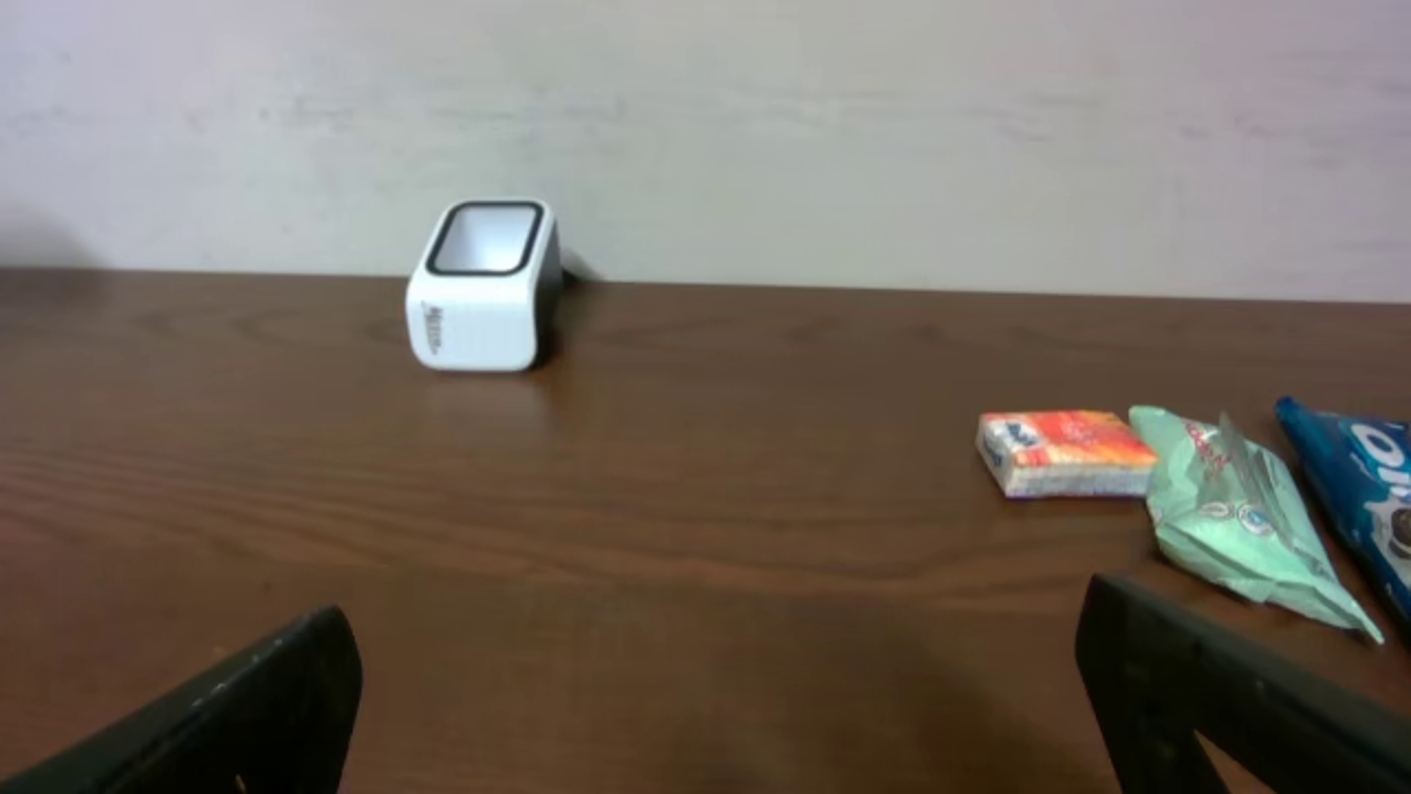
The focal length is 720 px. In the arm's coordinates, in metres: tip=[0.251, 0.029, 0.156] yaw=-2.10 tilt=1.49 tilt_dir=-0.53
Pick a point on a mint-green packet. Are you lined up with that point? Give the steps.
Mint-green packet: pixel (1262, 559)
Spot straight below the gripper: below the image
Offset right in the image ≈ 0.234 m
Offset up in the image ≈ 0.164 m
Image right, in the arm's axes = (cos(yaw), sin(yaw)) = (cos(-2.10), sin(-2.10)) = (-0.505, -0.863)
Image up, in the arm's axes = (-sin(yaw), cos(yaw)) = (0.863, -0.505)
Move = offset right × image right + offset up × image up = 0.234 × (-0.505, -0.863) + 0.164 × (0.863, -0.505) = (0.023, -0.285) m
Target = tip + move = (0.251, 0.029) + (0.023, -0.285) = (0.274, -0.256) m
Length of the move = √(0.023² + (-0.285)²) = 0.286 m
Lined up (within 0.02 m)? 0.286 ≥ 0.02, so no
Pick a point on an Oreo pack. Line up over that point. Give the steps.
Oreo pack: pixel (1354, 451)
Spot straight below the gripper: below the image
Offset right in the image ≈ 0.314 m
Offset up in the image ≈ 0.223 m
Image right, in the arm's axes = (cos(yaw), sin(yaw)) = (cos(-2.10), sin(-2.10)) = (-0.505, -0.863)
Image up, in the arm's axes = (-sin(yaw), cos(yaw)) = (0.863, -0.505)
Move = offset right × image right + offset up × image up = 0.314 × (-0.505, -0.863) + 0.223 × (0.863, -0.505) = (0.034, -0.384) m
Target = tip + move = (0.251, 0.029) + (0.034, -0.384) = (0.285, -0.355) m
Length of the move = √(0.034² + (-0.384)²) = 0.386 m
Lined up before the move (within 0.02 m)? 0.386 ≥ 0.02, so no
